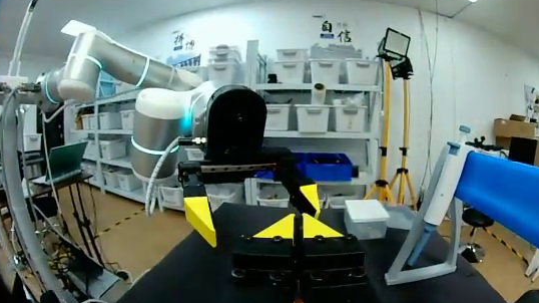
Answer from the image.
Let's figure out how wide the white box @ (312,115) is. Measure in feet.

0.8 feet

